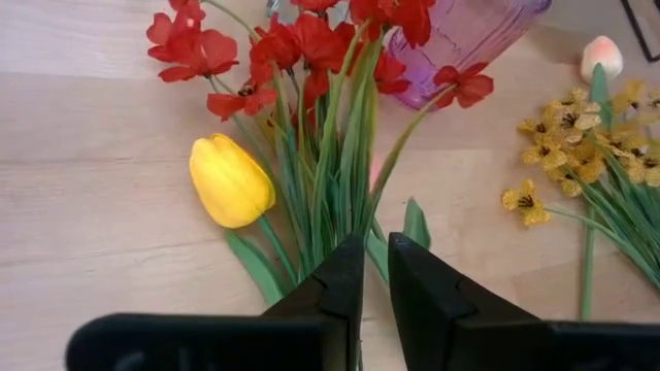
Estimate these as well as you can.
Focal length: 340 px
estimated 3D distance, the spot at x=297, y=45 to the spot at x=319, y=236	0.08 metres.
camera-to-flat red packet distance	Can't see any flat red packet.
the yellow tulip z distance from camera	0.15 metres.
